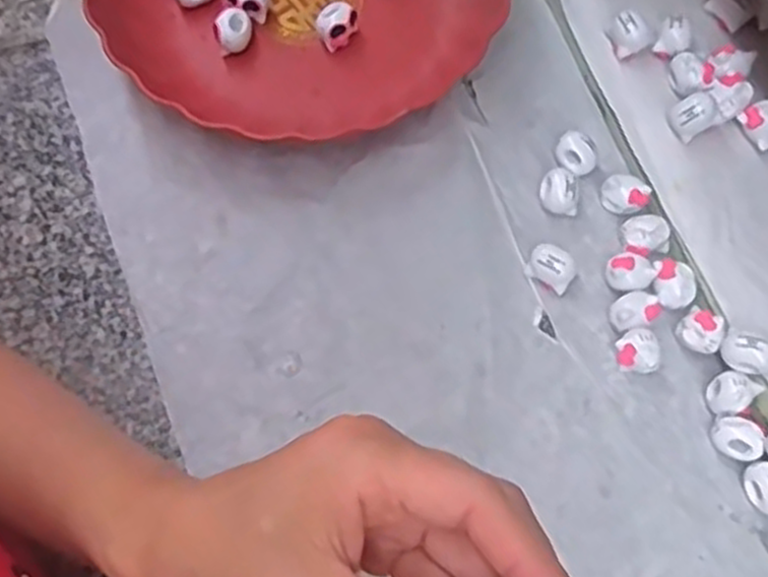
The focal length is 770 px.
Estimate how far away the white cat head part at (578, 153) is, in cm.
44.6
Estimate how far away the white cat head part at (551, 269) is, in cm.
42.7
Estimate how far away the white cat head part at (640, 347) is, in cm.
40.9
